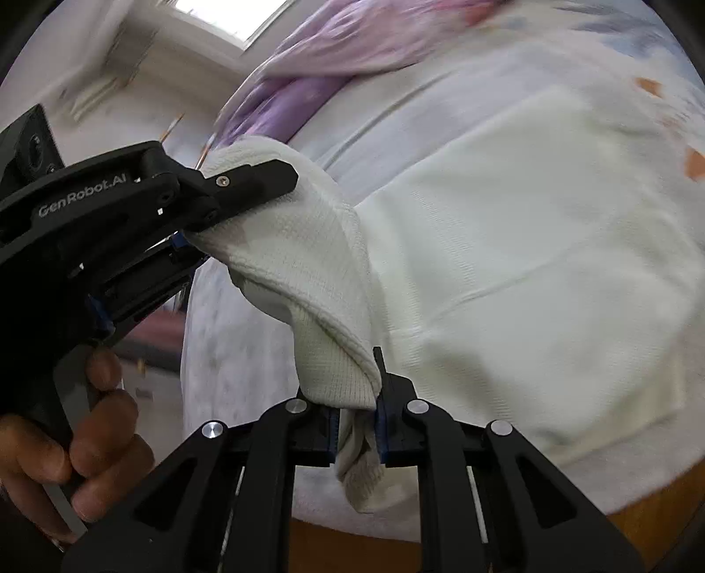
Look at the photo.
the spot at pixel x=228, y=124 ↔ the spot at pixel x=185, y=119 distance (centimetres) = 222.1
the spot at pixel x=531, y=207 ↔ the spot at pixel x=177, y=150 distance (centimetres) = 305.8
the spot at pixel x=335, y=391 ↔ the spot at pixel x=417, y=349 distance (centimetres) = 16.7
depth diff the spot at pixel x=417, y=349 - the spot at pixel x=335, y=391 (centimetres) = 15.3
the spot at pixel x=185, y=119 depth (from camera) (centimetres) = 232.9
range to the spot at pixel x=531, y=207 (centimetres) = 19.9
